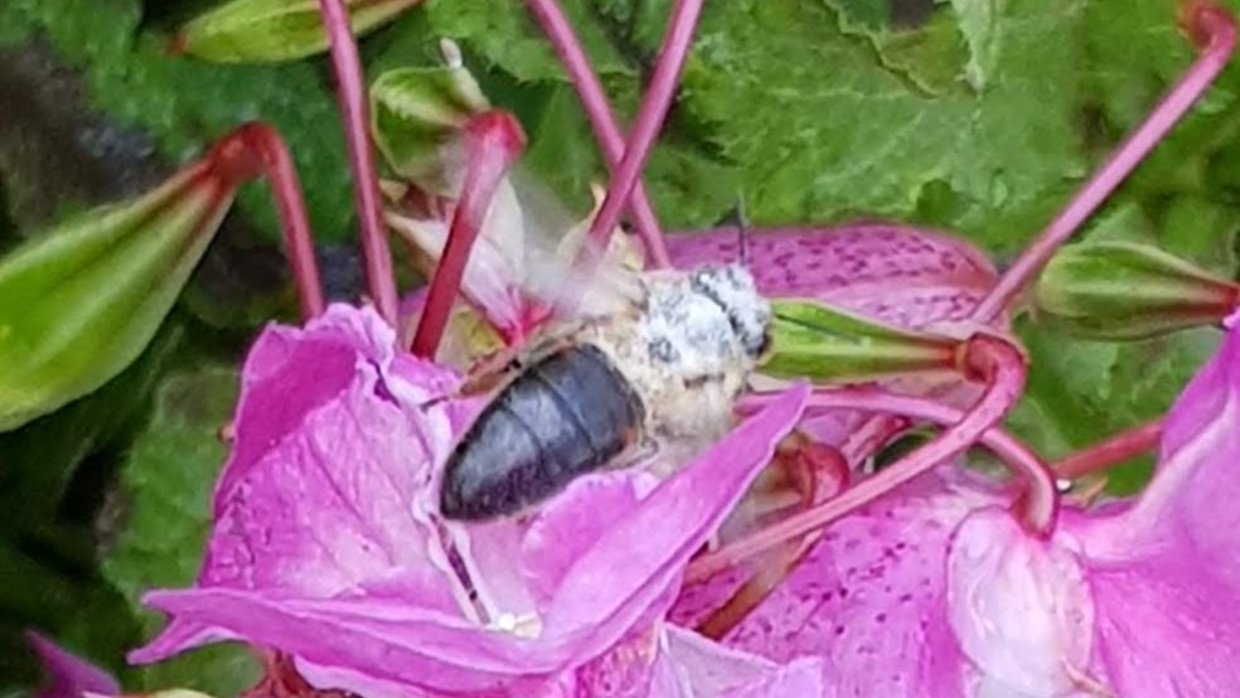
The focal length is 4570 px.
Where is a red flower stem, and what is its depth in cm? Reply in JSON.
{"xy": [920, 459], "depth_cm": 16.6}
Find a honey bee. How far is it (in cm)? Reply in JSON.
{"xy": [614, 391], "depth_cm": 16.9}
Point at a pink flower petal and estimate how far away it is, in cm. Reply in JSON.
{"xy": [383, 556], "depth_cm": 16.3}
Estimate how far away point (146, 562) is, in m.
0.213
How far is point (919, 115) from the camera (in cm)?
21.5
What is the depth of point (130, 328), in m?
0.180
